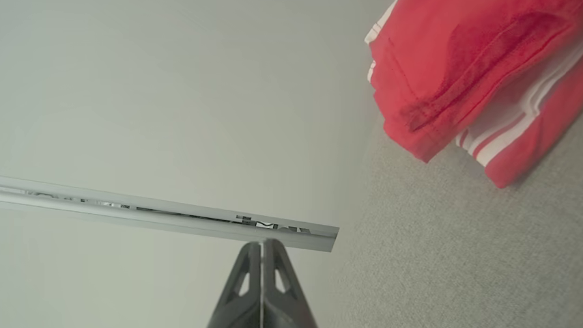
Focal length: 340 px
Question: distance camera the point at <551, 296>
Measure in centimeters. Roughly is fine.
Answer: 16 cm

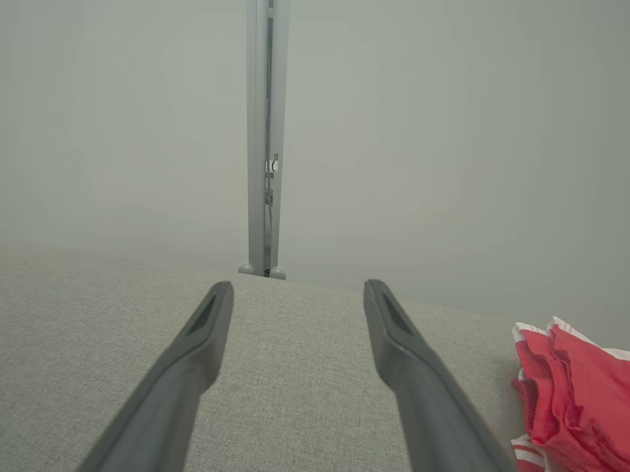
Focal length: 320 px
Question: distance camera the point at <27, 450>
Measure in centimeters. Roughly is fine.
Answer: 18 cm

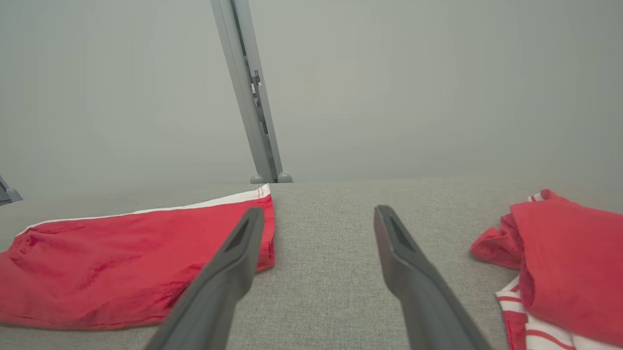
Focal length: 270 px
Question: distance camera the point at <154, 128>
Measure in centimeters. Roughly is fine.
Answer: 72 cm

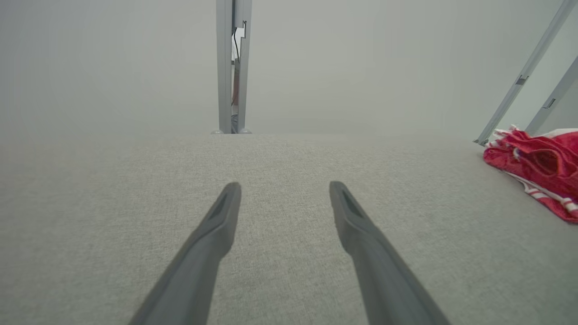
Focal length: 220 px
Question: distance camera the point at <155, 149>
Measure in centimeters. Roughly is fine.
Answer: 26 cm

